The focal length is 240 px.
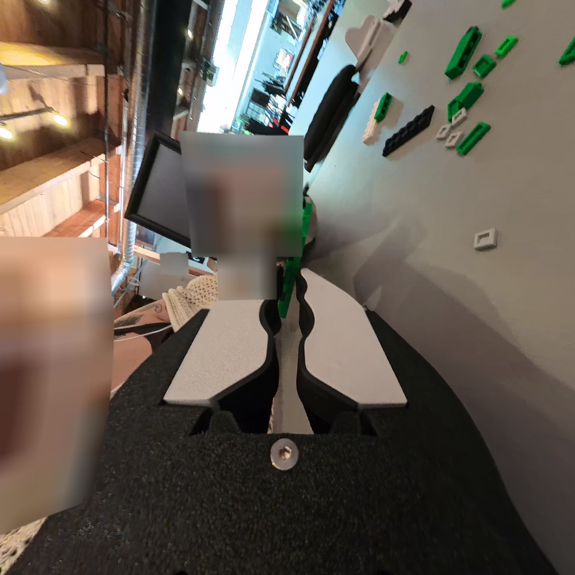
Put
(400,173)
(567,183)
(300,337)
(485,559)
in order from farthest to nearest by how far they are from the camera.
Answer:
(300,337)
(400,173)
(567,183)
(485,559)

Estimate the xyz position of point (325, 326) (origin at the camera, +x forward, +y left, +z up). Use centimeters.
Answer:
(8.7, -1.4, -1.4)

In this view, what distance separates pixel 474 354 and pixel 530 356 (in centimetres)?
1.8

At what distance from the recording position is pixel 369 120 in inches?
10.84

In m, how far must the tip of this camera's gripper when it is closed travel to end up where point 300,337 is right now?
0.135

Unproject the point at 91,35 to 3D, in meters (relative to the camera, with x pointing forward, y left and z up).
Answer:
(3.305, 2.689, 3.456)

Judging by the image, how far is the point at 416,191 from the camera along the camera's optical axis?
16.9 centimetres

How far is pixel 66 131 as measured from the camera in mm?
3537

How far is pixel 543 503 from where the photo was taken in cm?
7.1

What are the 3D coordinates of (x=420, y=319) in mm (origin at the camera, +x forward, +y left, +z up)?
(131, -72, -17)

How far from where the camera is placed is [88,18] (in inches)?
125.05

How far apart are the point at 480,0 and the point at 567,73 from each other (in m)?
0.135

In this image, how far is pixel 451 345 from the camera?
0.111 metres

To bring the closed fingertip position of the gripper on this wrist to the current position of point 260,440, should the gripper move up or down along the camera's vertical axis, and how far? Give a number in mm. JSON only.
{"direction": "down", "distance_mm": 42}

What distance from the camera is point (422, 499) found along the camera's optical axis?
4.4 centimetres

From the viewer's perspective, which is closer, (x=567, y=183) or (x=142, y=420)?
(x=142, y=420)

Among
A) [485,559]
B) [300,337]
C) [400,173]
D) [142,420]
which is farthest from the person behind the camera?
[300,337]

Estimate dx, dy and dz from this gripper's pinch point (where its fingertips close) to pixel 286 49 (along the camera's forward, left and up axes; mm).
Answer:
(4405, 20, 4482)

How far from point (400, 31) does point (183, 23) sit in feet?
17.355

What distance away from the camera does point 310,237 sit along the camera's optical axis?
0.870 ft

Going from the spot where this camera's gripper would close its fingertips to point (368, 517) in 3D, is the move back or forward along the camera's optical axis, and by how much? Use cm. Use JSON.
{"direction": "back", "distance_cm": 10.2}

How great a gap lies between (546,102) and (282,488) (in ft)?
0.594

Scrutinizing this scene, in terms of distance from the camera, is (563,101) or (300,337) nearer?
(563,101)

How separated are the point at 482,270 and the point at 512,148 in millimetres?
63

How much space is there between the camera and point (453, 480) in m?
0.049

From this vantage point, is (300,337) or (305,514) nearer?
(305,514)

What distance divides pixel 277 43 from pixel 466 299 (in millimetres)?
6483
